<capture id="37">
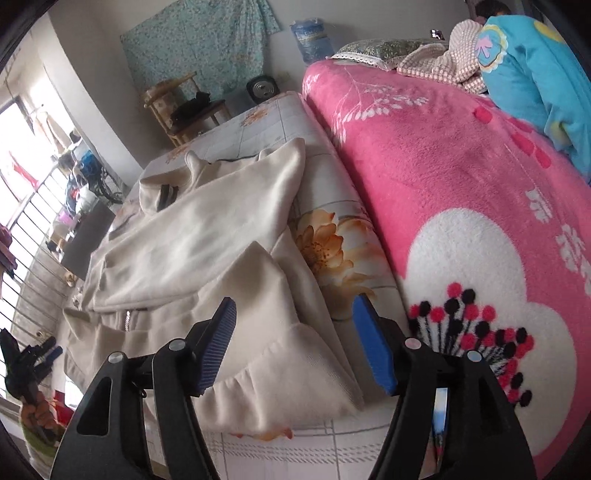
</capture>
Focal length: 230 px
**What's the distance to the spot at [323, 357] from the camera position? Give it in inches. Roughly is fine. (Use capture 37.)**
That's 5 inches.

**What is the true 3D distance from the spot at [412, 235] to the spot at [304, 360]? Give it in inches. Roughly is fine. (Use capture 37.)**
Estimated: 5 inches.

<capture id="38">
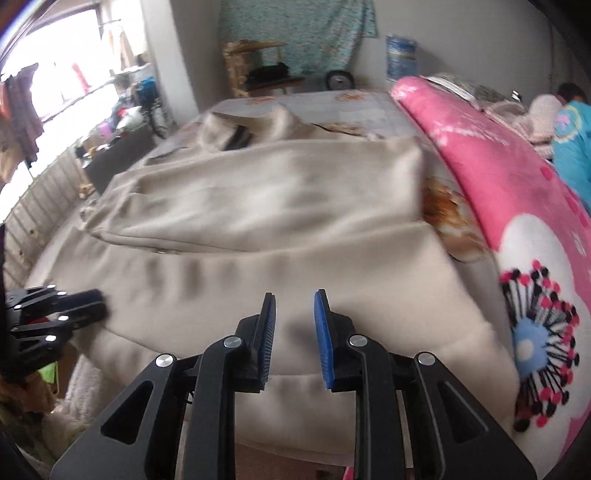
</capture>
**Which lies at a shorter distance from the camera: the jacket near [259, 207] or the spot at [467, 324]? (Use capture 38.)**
The spot at [467, 324] is closer.

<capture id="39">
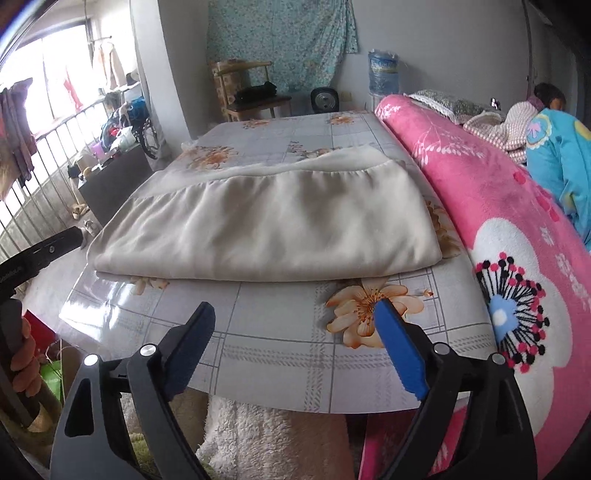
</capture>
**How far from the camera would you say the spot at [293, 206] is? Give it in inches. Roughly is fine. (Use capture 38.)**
Roughly 7 inches.

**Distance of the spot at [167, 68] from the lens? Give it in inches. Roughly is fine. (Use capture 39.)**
45 inches from the camera.

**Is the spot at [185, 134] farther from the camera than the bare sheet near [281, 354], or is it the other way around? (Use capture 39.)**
the spot at [185, 134]

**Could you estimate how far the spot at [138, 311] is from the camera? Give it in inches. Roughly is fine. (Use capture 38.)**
The spot at [138, 311] sits about 6 inches away.

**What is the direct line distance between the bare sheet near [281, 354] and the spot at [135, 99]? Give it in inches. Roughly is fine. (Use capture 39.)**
Roughly 95 inches in a straight line.

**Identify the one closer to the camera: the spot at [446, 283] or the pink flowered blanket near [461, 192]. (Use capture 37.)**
The spot at [446, 283] sits closer.

